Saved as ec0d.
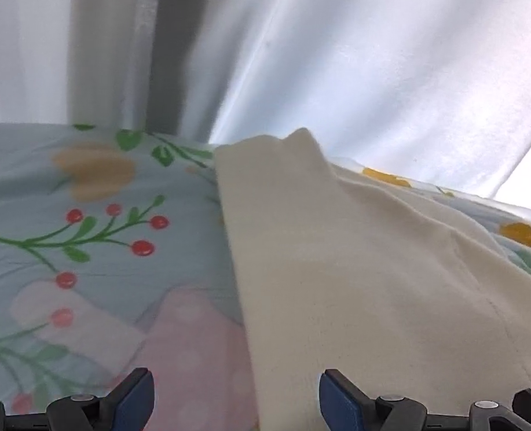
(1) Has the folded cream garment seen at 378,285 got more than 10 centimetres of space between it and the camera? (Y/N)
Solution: Y
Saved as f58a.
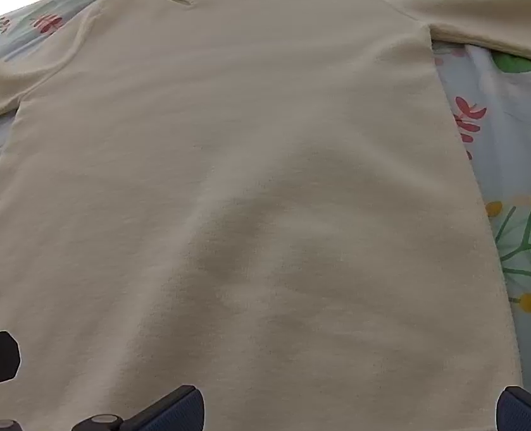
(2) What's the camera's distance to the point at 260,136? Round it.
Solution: 32 centimetres
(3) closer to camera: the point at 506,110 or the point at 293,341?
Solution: the point at 293,341
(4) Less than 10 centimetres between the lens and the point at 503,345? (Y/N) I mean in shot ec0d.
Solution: N
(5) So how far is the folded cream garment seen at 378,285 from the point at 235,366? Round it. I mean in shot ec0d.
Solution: 9 centimetres
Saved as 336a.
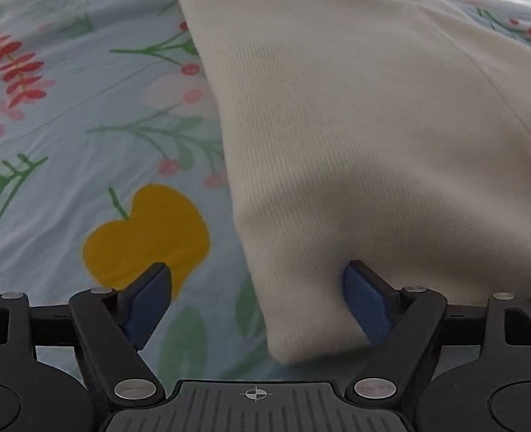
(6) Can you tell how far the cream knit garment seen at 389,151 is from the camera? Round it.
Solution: 16 centimetres
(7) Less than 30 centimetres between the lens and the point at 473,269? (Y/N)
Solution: Y
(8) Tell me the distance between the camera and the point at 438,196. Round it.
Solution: 16 centimetres
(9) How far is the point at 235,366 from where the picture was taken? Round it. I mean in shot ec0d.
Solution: 22 centimetres
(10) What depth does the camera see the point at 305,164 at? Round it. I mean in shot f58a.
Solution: 29 centimetres
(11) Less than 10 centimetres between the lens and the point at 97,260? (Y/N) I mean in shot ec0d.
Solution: N
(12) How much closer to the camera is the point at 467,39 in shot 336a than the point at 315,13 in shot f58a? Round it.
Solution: 18 centimetres
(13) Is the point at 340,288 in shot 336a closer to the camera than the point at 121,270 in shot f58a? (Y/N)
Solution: Y
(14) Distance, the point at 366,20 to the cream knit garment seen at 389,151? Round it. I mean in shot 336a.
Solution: 13 centimetres
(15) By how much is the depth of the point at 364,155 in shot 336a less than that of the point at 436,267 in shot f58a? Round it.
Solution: 8 centimetres
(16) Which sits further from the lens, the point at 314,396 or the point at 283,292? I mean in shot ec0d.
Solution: the point at 283,292
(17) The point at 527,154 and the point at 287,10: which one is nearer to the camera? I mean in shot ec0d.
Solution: the point at 287,10
